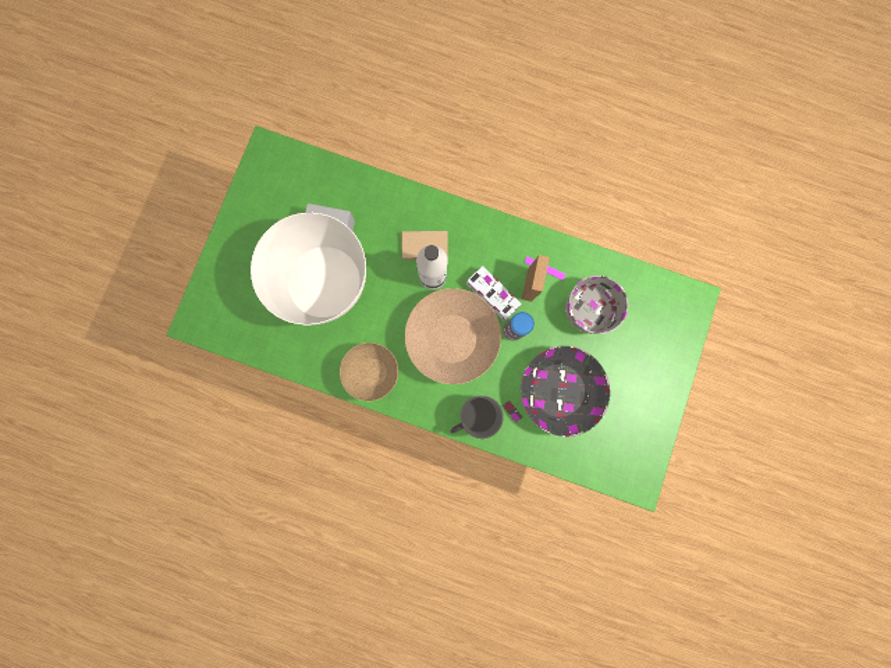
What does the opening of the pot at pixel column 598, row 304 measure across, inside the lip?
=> about 13.4 cm
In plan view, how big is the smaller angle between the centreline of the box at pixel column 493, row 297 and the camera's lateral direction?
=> about 45 degrees
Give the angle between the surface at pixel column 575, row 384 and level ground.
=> about 1 degree
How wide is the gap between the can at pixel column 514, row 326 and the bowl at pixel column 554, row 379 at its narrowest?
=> about 5.3 cm
